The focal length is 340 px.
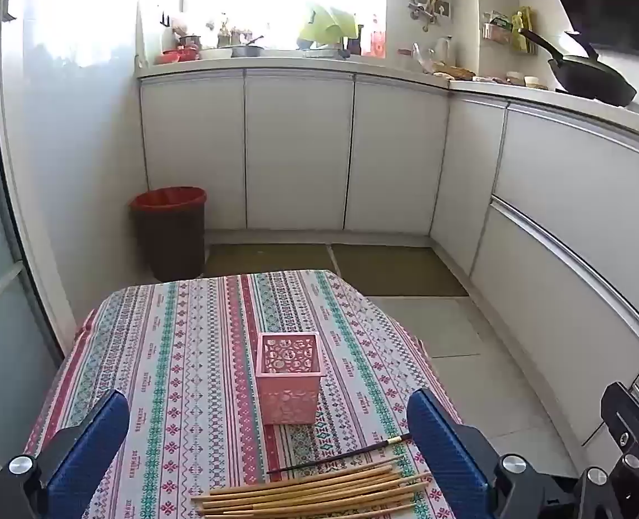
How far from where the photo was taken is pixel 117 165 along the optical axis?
0.93 meters

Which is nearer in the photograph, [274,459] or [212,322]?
[274,459]

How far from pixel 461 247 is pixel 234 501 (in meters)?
1.18

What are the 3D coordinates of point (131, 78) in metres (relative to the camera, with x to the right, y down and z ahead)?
(-0.631, -0.670, 0.963)

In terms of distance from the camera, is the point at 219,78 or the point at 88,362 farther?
the point at 219,78

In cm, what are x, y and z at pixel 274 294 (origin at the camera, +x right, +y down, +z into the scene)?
(-8.8, 6.8, 66.1)

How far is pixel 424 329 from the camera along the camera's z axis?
1044 mm

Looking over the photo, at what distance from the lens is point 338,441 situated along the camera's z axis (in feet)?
1.28

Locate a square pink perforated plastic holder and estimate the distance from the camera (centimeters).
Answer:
(288, 377), 36.1 centimeters

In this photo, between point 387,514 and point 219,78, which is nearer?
point 387,514

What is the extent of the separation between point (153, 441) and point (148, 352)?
0.18 m

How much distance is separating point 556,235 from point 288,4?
5.419 feet

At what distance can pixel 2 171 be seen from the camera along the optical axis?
309 millimetres

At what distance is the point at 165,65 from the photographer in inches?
40.20

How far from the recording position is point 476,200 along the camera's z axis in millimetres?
1129

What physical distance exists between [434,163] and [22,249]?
1.40 meters

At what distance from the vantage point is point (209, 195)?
4.282 ft

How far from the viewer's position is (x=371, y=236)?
1.50m
